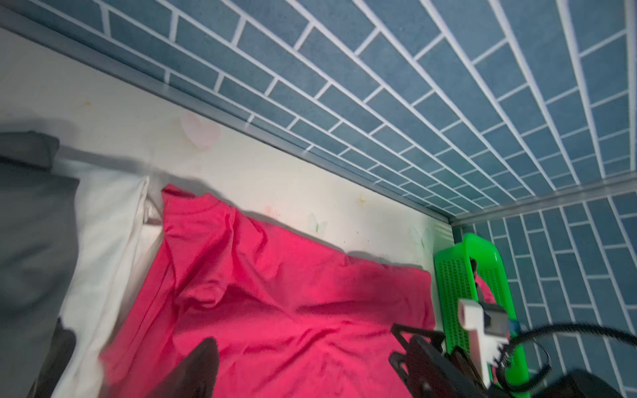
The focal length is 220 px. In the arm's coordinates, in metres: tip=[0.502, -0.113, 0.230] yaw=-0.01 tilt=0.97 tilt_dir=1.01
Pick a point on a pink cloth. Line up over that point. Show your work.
Pink cloth: pixel (297, 307)
Spot straight below the gripper: (195, 316)
Error right in the picture ≈ 0.138 m
Error up in the picture ≈ 0.004 m
Picture right, in the arm's axes = (cos(yaw), sin(yaw)) = (cos(-0.01), sin(-0.01)) = (1.000, -0.010)
Picture up, in the arm's axes = (-sin(yaw), cos(yaw)) = (0.010, 1.000)
Move = error right × picture right + error up × picture up = 0.138 × (1.000, -0.010) + 0.004 × (0.010, 1.000) = (0.138, 0.003) m
New position = tip + move = (0.502, -0.113) + (0.138, 0.003) = (0.640, -0.110) m
Length of the move = √(0.138² + 0.003²) = 0.138 m
Lined up before the move (within 0.02 m)? 0.138 ≥ 0.02, so no
